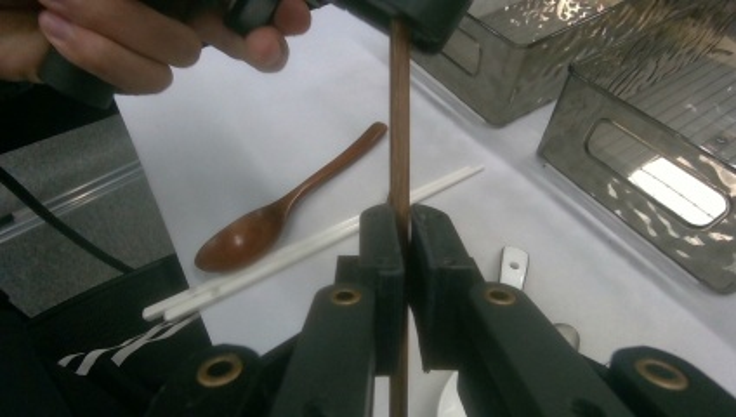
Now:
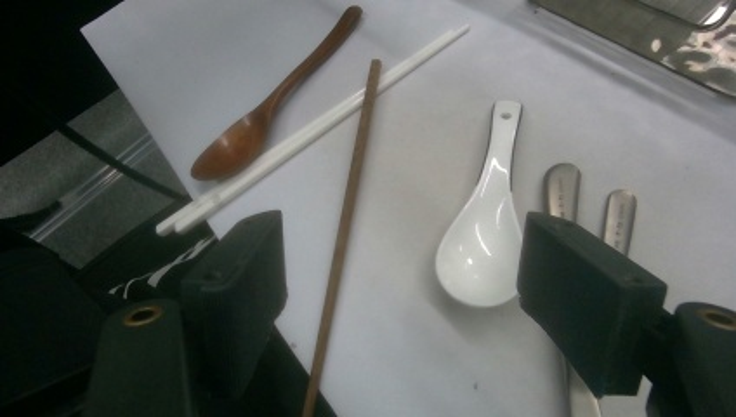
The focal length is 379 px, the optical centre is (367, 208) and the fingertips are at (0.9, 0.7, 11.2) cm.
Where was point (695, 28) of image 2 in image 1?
[685, 224]
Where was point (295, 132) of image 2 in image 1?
[308, 235]
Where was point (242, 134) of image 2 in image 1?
[253, 227]
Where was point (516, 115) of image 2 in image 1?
[524, 266]
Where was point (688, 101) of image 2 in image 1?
[674, 282]
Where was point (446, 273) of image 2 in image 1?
out of view
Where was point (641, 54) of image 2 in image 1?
[636, 230]
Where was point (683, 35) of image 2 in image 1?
[674, 226]
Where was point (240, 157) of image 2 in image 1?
[248, 251]
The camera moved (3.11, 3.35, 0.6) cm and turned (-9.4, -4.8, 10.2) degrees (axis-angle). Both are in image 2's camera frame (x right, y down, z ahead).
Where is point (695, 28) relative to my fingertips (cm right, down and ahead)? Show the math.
Same point in image 1: (685, 224)
Lens distortion: small
Corrected for the turn = (685, 224) rotated by (9.4, 4.8, -10.2) degrees = (742, 95)
Shift in y = 95 - 28 = 67 px
Pixels from centre = 95 - 208 = -113 px
Depth = (focal length × move down - pixels from centre × move ahead) / shift = (379 × 3.35 - (-113) × 0.6) / 67 = (1269.65 - (-67.8)) / 67 = 1337.45 / 67 = 20.0 cm
Right of the camera = (x - centre x) × depth / focal length = (695 - 367) × 20.0 / 379 = 17.3 cm
Down from the camera = (y - centre y) × depth / focal length = (28 - 208) × 20.0 / 379 = -9.5 cm
From the fingertips = (right, down, depth) - fingertips = (17.3, -9.5, 20.0) - (0.9, 0.7, 11.2) = (16.4, -10.2, 8.8) cm
Is that point where the fingertips would close? no
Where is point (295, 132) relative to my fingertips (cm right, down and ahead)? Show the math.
Same point in image 1: (308, 235)
Lens distortion: small
Corrected for the turn = (308, 235) rotated by (9.4, 4.8, -10.2) degrees = (340, 180)
Shift in y = 180 - 132 = 48 px
Pixels from centre = 180 - 208 = -28 px
Depth = (focal length × move down - pixels from centre × move ahead) / shift = (379 × 3.35 - (-28) × 0.6) / 48 = (1269.65 - (-16.8)) / 48 = 1286.45 / 48 = 26.8 cm
Right of the camera = (x - centre x) × depth / focal length = (295 - 367) × 26.8 / 379 = -5.1 cm
Down from the camera = (y - centre y) × depth / focal length = (132 - 208) × 26.8 / 379 = -5.4 cm
From the fingertips = (right, down, depth) - fingertips = (-5.1, -5.4, 26.8) - (0.9, 0.7, 11.2) = (-6.0, -6.1, 15.6) cm
Is that point where the fingertips would close? no
